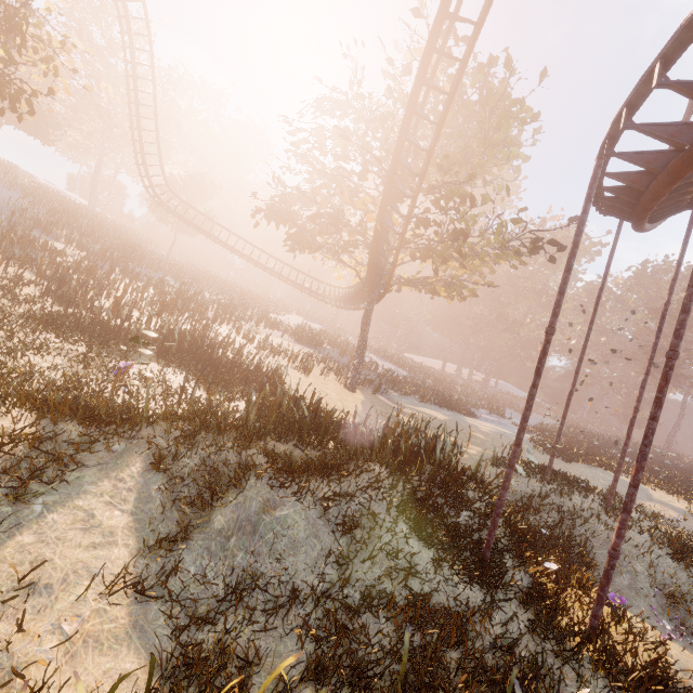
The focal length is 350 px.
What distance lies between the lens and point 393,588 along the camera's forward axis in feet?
21.0

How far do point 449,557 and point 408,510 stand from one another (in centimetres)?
133

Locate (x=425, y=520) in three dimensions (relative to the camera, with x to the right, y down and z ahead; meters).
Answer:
(1.78, 3.93, 7.84)

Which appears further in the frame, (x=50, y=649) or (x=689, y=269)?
(x=689, y=269)

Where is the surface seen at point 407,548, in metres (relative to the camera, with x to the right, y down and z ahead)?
(1.25, 4.11, 7.06)

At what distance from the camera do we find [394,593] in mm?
6336

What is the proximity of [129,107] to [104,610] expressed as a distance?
36937 millimetres

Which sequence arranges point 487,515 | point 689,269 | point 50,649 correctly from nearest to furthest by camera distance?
1. point 50,649
2. point 487,515
3. point 689,269

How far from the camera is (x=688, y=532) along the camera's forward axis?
1380 centimetres

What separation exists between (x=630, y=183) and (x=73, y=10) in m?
66.2

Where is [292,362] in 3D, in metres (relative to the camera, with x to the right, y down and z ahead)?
(-3.09, 0.90, 19.95)

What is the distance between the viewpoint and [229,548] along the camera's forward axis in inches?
233

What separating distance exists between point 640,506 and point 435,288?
1509 cm

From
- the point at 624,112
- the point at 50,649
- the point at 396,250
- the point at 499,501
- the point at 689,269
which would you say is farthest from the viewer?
the point at 689,269

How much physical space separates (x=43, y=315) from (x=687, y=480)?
3906 cm

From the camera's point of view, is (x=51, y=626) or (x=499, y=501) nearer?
(x=51, y=626)

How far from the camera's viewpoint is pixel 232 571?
5.48 m

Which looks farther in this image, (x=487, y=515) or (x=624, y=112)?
(x=487, y=515)

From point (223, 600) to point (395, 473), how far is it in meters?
4.94

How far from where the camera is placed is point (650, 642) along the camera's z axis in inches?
265

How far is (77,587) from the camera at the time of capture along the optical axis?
440 centimetres

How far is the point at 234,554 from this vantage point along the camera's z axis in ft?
19.4

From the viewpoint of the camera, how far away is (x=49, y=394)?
6621mm
